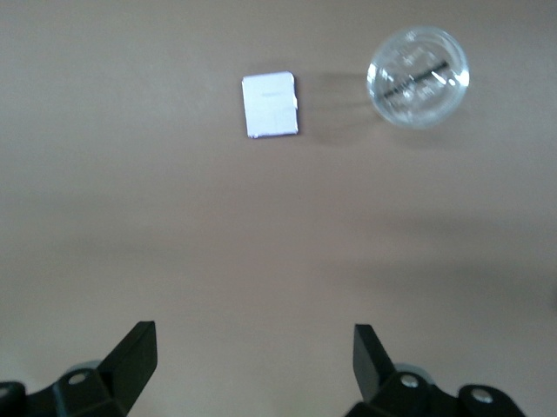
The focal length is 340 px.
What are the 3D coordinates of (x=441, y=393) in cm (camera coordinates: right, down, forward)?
(5.1, 5.9, 10.6)

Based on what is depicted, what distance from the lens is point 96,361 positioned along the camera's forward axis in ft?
2.014

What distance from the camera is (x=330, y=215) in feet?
1.731

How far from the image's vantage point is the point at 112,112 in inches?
20.75

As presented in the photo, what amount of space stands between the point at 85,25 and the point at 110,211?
0.288 metres

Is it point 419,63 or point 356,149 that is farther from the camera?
point 356,149

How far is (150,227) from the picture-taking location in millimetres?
564

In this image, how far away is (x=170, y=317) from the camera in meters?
0.598

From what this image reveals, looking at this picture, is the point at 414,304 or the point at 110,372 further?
the point at 414,304

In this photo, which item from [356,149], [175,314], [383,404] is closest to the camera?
[383,404]

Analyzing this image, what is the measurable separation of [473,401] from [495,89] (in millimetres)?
496

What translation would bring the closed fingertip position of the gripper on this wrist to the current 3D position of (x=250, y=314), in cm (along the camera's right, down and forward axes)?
(-4.2, 12.2, 41.6)

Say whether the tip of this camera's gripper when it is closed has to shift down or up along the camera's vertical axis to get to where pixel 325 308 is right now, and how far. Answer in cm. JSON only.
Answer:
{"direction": "down", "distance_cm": 10.6}

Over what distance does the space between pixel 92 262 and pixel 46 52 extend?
13.68 inches

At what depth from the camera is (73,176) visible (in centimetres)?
55.7

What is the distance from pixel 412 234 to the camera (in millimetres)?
520

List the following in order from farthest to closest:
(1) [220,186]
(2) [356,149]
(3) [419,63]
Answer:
1. (1) [220,186]
2. (2) [356,149]
3. (3) [419,63]

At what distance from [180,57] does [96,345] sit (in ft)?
1.764

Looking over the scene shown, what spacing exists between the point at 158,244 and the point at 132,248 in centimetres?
4.9

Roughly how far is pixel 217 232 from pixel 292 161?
17.0cm

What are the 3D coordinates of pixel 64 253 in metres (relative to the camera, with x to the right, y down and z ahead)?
(-0.382, 0.077, 0.592)

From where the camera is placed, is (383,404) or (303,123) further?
(303,123)

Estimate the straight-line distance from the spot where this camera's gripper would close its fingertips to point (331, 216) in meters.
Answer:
0.378

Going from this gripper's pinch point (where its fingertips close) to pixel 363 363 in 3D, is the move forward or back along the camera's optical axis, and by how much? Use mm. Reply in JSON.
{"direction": "back", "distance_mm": 34}

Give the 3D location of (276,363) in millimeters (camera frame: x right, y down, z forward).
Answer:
(-8, 274, 596)

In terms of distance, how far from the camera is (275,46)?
48.2 cm

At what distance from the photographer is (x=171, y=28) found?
49.1cm
